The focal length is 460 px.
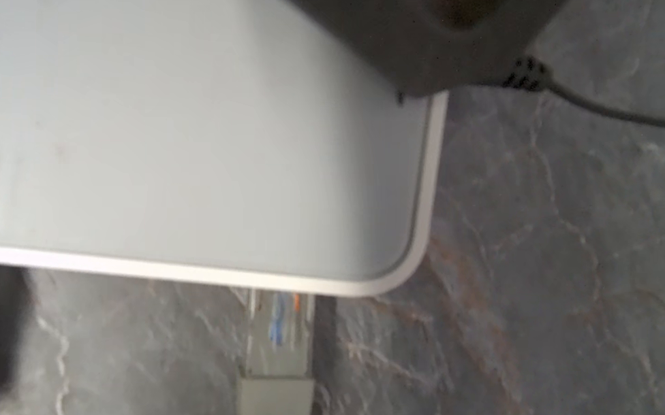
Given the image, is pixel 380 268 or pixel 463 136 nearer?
pixel 380 268

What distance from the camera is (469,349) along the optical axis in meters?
0.11

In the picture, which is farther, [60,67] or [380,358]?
[380,358]

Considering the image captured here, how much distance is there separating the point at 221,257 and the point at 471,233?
60 mm

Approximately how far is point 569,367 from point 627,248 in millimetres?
29

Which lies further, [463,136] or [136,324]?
[463,136]

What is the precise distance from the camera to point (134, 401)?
85mm

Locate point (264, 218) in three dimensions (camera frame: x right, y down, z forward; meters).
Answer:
(-0.011, 0.002, 0.071)

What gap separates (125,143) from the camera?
0.213 feet

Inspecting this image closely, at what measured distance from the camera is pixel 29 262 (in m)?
0.06

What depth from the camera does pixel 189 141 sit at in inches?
2.65

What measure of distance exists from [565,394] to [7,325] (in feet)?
0.40

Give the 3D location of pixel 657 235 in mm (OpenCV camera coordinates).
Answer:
(74, 7, 120)

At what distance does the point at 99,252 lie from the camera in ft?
0.21

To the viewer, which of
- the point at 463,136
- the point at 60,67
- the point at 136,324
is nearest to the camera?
the point at 60,67

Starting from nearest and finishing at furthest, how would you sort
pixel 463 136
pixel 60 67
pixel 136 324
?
pixel 60 67
pixel 136 324
pixel 463 136

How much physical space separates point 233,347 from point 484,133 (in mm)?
68

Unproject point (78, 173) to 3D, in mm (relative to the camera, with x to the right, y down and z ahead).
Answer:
(-38, -5, 63)

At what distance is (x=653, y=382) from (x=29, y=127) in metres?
0.14

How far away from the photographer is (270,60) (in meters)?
0.07

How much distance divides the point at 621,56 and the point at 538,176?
3.1 centimetres

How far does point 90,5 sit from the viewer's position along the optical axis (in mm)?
63

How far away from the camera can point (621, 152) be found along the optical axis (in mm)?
117
